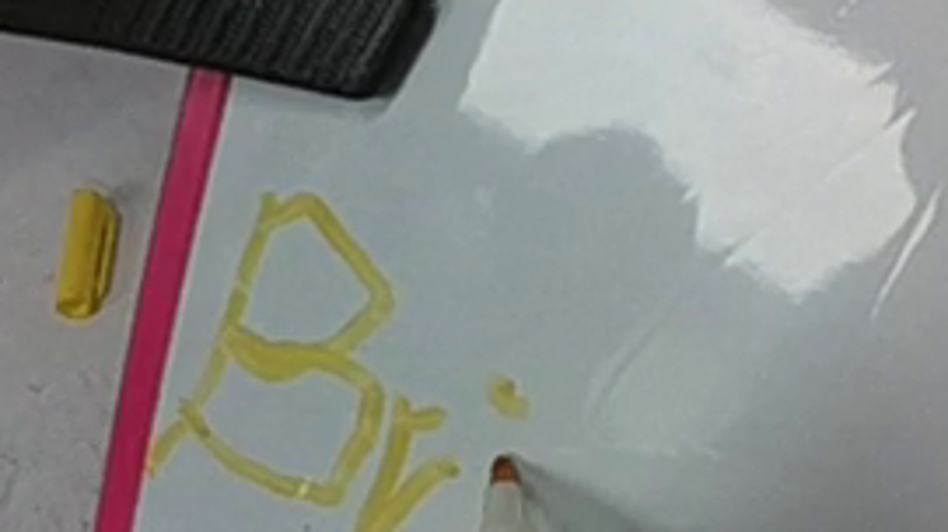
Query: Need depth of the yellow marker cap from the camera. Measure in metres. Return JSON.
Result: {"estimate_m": 0.352}
